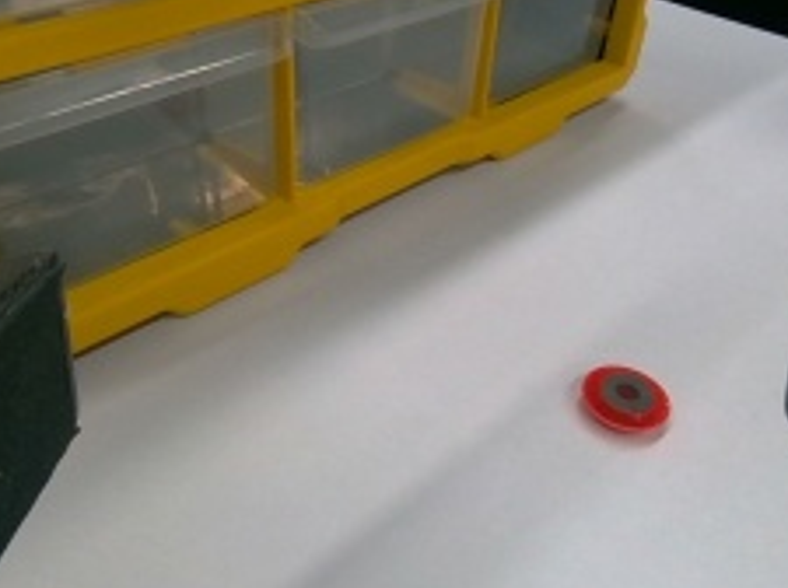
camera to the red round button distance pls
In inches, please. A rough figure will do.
Roughly 10 in
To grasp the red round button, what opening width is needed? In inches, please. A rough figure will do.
Roughly 1 in
